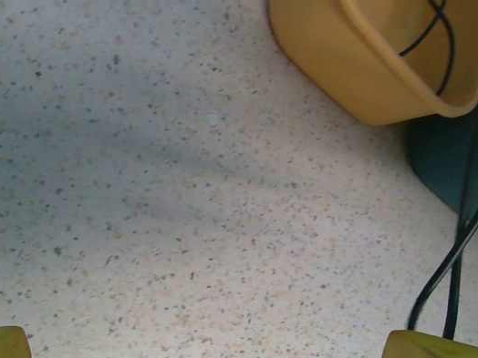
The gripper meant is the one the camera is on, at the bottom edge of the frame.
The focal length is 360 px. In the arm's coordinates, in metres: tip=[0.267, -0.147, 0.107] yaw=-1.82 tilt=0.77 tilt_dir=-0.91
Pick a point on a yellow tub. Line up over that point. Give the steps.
Yellow tub: pixel (347, 43)
Where the gripper would land: (106, 305)
Error right in the picture: about 0.120 m
Error up in the picture: about 0.148 m
Picture right, in the arm's axes = (cos(yaw), sin(yaw)) = (cos(-1.82), sin(-1.82)) = (-0.247, -0.969)
Picture up, in the arm's axes = (-sin(yaw), cos(yaw)) = (0.969, -0.247)
Move = error right * picture right + error up * picture up = 0.120 * (-0.247, -0.969) + 0.148 * (0.969, -0.247) = (0.114, -0.153) m
Goal = tip + move = (0.267, -0.147) + (0.114, -0.153) = (0.381, -0.300) m
Distance to move = sqrt(0.114^2 + (-0.153)^2) = 0.191 m
Lined up before moving (within 0.02 m)? 0.191 >= 0.02, so no
